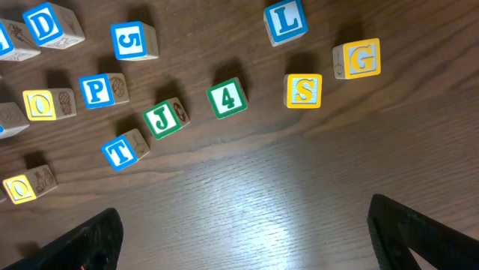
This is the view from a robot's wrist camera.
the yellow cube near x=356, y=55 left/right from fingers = right by 101 mm
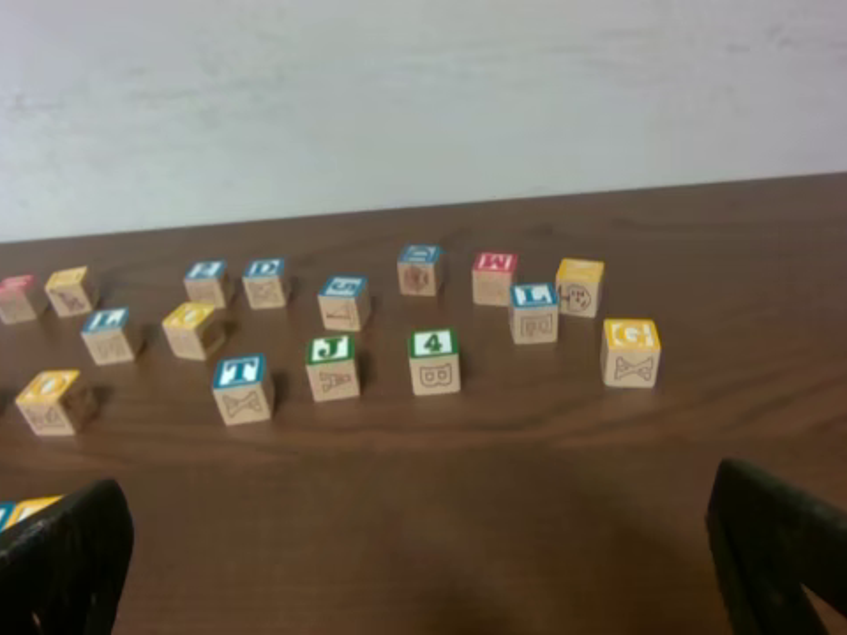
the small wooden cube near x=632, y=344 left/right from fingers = right by 133 mm
